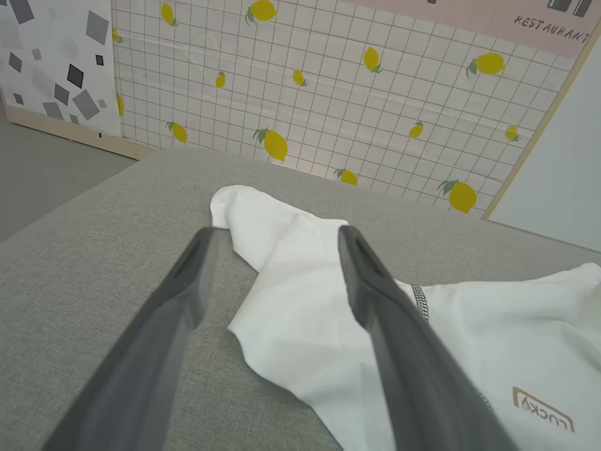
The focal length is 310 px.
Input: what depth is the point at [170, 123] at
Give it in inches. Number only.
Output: 38.8
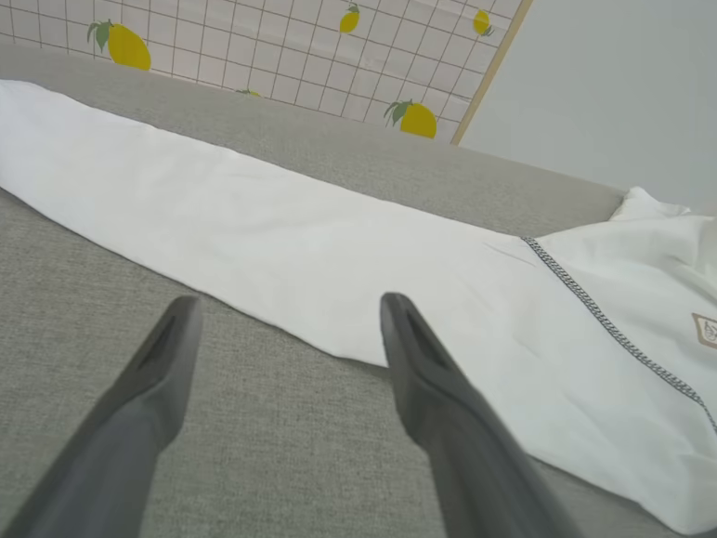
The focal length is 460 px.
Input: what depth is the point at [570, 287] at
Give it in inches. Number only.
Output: 11.8
